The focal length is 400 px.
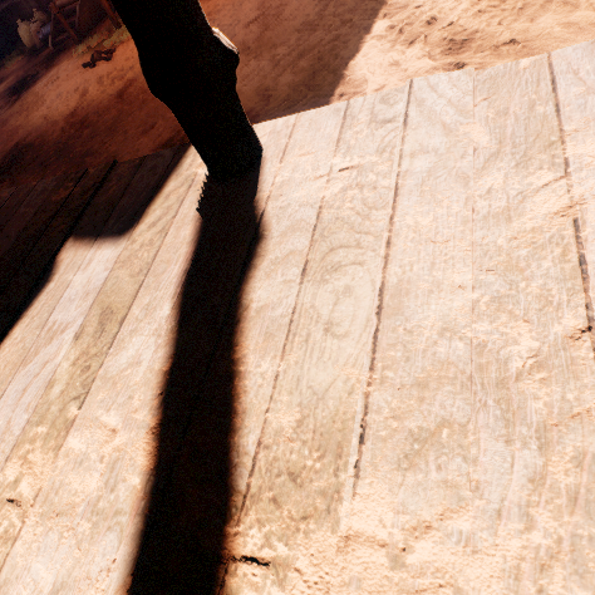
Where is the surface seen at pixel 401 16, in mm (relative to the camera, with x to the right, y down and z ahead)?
(1022, -2837, 4458)

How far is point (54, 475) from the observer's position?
1.19 m

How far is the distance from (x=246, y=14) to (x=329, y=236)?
6442 millimetres

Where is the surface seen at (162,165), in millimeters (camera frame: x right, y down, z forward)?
(-762, -731, 2240)

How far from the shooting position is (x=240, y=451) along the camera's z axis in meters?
1.05

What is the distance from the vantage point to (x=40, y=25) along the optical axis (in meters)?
11.3

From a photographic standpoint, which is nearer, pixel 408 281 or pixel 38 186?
pixel 408 281

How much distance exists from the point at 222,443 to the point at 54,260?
159 centimetres

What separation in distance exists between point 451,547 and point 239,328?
0.82m

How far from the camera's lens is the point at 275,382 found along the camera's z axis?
115 cm

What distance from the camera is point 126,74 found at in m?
6.97

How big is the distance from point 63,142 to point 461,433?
23.1ft

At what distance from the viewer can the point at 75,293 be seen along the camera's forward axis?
1.79 meters

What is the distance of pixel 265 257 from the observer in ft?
4.87

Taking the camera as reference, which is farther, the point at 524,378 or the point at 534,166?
the point at 534,166

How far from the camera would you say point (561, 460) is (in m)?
0.84

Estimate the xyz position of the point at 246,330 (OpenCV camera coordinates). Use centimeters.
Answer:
(-17, 11, 130)

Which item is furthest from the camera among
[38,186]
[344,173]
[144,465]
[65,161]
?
[65,161]

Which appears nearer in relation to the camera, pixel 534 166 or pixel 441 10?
pixel 534 166

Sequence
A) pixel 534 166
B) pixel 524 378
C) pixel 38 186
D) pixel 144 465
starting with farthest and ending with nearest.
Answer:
pixel 38 186
pixel 534 166
pixel 144 465
pixel 524 378

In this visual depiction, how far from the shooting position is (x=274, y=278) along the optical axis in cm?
141

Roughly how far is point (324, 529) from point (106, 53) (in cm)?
992

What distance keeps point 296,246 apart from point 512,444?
0.89 metres
